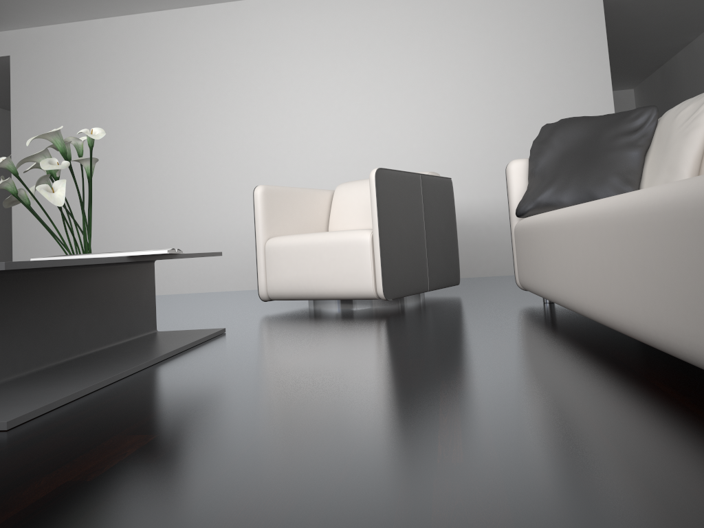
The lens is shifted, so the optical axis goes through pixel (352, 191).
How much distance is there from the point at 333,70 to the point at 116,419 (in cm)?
420

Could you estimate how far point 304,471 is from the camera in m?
0.83

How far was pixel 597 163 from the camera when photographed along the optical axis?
8.08ft

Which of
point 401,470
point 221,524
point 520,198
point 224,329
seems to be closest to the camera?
point 221,524

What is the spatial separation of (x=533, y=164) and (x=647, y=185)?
0.52 m

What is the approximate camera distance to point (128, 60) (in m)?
5.39

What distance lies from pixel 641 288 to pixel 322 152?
3.99 m

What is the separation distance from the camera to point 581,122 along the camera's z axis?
2.64 metres

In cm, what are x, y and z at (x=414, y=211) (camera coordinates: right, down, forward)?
(31, 10, 304)

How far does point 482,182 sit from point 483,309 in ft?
7.80

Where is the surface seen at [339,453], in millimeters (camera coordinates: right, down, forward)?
(-19, 385, 890)

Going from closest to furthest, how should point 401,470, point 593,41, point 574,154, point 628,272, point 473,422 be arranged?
point 401,470, point 473,422, point 628,272, point 574,154, point 593,41

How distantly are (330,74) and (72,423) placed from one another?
4.20 metres

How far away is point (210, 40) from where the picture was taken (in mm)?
5288

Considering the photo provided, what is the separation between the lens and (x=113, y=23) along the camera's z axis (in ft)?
17.9

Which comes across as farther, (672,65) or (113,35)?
(672,65)

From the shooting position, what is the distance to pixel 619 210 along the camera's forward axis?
1.29 m

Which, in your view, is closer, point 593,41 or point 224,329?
point 224,329

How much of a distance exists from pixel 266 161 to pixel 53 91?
6.96ft

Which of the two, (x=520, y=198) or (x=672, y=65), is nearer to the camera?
(x=520, y=198)

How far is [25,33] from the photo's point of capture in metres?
5.58

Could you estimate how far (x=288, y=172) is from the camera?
5083 millimetres

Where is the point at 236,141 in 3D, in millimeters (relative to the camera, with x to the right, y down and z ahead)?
(-991, -422, 5178)
